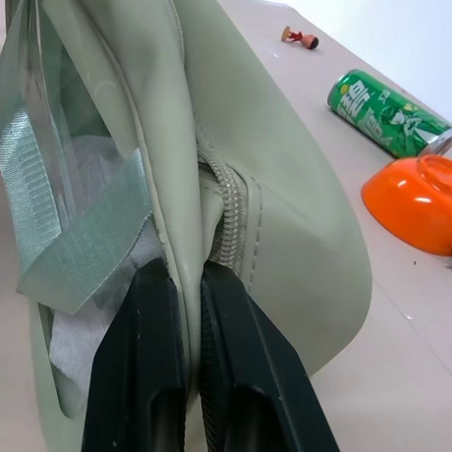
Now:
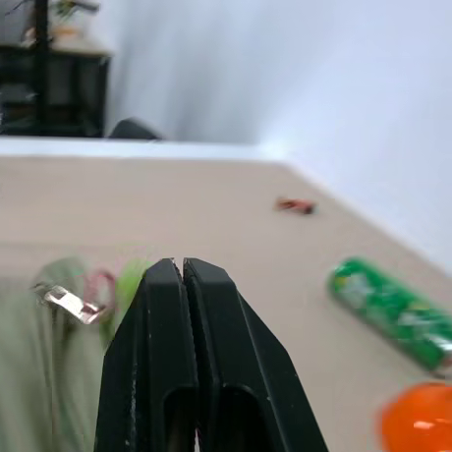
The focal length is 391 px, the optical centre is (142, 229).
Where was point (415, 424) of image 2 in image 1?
[394, 183]
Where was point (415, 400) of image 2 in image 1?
[397, 168]
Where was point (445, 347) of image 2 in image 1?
[430, 139]
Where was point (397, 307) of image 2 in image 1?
[391, 108]
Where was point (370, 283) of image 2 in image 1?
[368, 90]
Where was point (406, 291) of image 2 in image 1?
[399, 95]
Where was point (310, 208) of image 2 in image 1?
[315, 43]
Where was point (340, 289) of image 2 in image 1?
[341, 99]
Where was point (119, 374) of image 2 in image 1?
on the gripper
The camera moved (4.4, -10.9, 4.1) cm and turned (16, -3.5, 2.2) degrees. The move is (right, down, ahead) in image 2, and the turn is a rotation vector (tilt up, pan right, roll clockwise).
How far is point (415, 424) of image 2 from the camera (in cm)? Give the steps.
Match in image 1: (394, 183)
Lens distortion: small
With the camera's turn undone = (394, 183) rotated by (-16, 3.5, -2.2) degrees = (430, 283)
Parallax in y = 283 - 424 = -141 px
Pixels from centre = 283 - 229 = 54 px
Depth = (focal length * move down - pixels from centre * move ahead) / parallax = (391 * (-10.9) - 54 * 4.1) / (-141) = (-4261.9 - 221.4) / (-141) = -4483.3 / (-141) = 31.8 cm
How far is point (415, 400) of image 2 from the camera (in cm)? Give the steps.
Match in image 1: (397, 168)
Lens distortion: small
With the camera's turn undone = (397, 168) rotated by (-16, 3.5, -2.2) degrees = (430, 267)
Parallax in y = 267 - 400 = -133 px
Pixels from centre = 267 - 229 = 38 px
Depth = (focal length * move down - pixels from centre * move ahead) / parallax = (391 * (-10.9) - 38 * 4.1) / (-133) = (-4261.9 - 155.8) / (-133) = -4417.7 / (-133) = 33.2 cm
